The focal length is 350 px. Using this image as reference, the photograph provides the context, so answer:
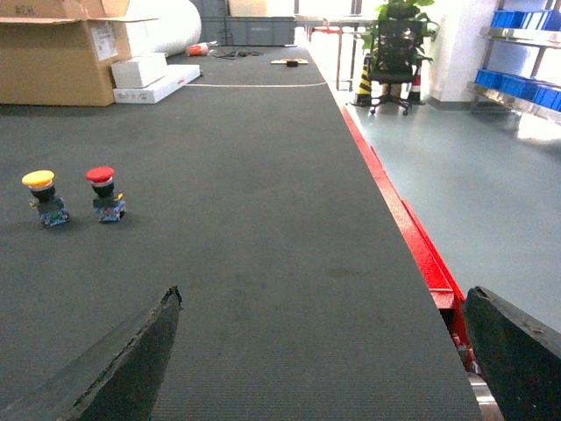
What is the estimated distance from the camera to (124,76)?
113.7cm

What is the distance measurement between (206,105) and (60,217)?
0.736 m

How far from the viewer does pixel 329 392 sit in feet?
1.006

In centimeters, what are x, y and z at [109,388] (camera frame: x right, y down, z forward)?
(-3.3, 3.2, 6.6)

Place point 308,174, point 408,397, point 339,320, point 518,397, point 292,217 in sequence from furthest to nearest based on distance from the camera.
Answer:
point 308,174 → point 292,217 → point 339,320 → point 408,397 → point 518,397

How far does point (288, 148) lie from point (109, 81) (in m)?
0.712

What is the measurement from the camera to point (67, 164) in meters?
0.733

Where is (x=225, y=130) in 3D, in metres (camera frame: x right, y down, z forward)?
(-0.161, -0.235, 0.937)

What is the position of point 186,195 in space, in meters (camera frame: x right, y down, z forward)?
(-0.175, -0.041, 0.616)

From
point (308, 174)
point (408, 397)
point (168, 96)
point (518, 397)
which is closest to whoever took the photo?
point (518, 397)

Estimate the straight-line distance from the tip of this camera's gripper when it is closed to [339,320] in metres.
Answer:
0.288

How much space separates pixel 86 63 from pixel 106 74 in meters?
0.065

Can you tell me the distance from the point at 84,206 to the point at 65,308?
239 mm

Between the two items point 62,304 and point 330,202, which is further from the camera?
point 330,202

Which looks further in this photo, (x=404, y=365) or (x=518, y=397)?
(x=404, y=365)

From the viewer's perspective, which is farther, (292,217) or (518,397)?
(292,217)

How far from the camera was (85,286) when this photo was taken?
1.357 feet

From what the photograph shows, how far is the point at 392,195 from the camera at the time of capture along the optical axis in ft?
2.060

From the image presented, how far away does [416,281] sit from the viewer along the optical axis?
1.395 feet

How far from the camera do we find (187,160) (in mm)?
754

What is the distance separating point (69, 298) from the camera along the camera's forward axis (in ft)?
1.301

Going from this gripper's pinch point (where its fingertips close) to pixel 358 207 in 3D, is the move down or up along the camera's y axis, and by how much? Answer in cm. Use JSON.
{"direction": "up", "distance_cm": 4.1}

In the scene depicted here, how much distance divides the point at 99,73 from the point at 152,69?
0.193 meters

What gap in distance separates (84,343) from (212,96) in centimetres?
108.5

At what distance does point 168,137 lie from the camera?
0.885 metres

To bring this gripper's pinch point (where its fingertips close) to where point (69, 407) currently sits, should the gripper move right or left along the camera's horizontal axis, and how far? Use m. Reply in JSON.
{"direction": "left", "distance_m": 0.045}

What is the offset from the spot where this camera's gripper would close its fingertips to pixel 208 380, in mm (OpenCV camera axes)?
(-79, 123, 214)
